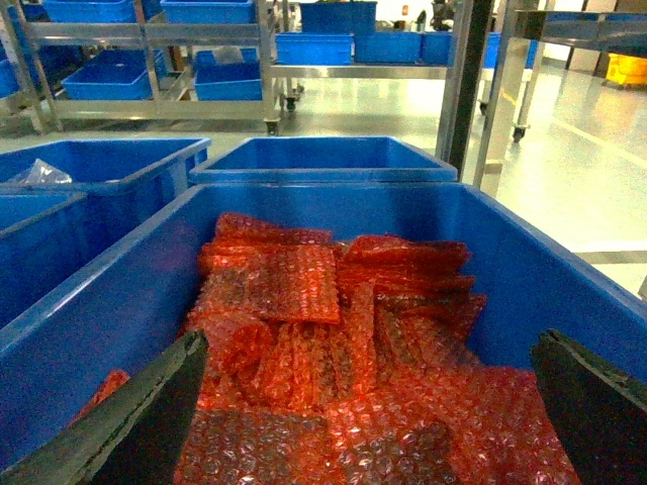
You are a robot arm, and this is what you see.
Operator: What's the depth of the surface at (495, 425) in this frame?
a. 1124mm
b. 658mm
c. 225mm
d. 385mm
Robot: c. 225mm
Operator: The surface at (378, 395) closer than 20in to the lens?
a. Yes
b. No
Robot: a. Yes
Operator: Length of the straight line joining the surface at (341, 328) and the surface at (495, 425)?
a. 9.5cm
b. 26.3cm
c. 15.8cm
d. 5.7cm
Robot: c. 15.8cm
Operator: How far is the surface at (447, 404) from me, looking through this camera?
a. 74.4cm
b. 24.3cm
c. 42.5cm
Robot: b. 24.3cm
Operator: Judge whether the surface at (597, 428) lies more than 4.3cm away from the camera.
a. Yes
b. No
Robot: a. Yes
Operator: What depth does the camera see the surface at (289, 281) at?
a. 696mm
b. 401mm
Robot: b. 401mm
